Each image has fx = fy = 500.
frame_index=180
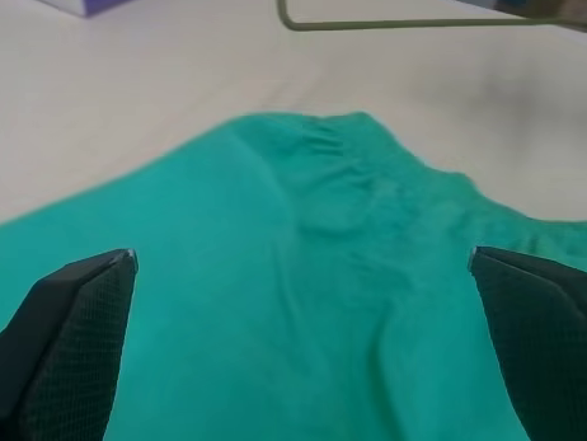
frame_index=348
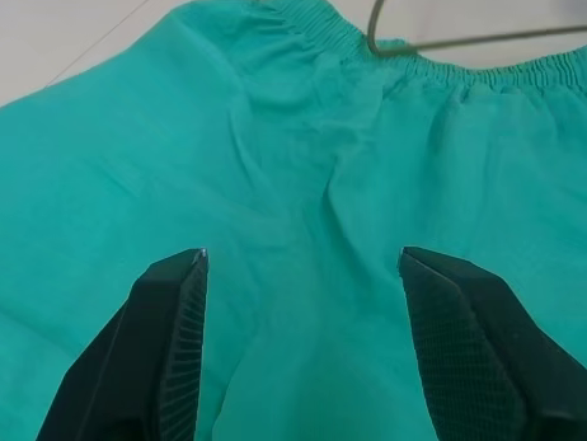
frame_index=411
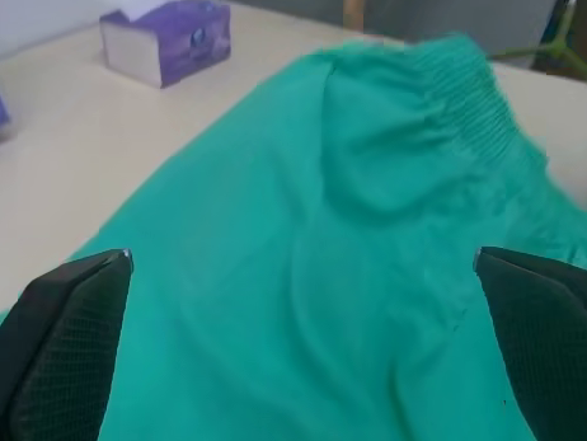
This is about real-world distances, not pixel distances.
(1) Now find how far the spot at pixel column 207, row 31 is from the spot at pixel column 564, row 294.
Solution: 505 mm
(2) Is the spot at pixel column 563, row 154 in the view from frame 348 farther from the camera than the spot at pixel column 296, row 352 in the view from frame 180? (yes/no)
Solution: yes
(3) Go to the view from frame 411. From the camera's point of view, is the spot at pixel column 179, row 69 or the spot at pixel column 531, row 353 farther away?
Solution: the spot at pixel column 179, row 69
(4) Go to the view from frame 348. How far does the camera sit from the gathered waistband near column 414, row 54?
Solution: 302 mm
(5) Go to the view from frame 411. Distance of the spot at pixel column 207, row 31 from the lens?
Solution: 518 mm
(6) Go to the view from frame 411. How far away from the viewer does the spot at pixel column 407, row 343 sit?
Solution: 247 mm
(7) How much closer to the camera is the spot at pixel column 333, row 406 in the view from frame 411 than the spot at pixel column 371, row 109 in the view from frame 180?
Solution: 137 mm
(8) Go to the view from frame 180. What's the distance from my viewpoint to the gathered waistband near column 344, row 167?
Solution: 301 mm
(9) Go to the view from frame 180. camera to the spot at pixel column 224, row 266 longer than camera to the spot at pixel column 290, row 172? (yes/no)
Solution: no
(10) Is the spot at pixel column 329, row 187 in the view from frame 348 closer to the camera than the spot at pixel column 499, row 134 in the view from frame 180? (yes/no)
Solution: yes
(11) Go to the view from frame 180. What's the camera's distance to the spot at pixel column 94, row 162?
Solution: 298 mm
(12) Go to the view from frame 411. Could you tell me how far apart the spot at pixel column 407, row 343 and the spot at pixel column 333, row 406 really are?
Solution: 49 mm
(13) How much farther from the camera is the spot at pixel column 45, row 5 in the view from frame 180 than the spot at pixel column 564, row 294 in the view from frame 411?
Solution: 362 mm
